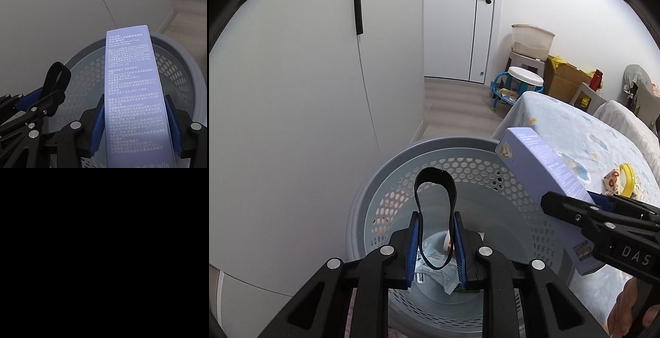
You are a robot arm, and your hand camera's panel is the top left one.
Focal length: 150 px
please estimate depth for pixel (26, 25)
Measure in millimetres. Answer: Estimated at 347 mm.
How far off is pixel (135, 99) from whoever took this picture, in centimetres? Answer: About 10 cm from the camera.
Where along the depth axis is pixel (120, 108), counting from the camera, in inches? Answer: It's roughly 4 in from the lens.
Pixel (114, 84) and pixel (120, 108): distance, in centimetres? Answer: roughly 2 cm
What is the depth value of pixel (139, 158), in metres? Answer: It's about 0.08 m away.
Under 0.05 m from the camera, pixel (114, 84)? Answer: no
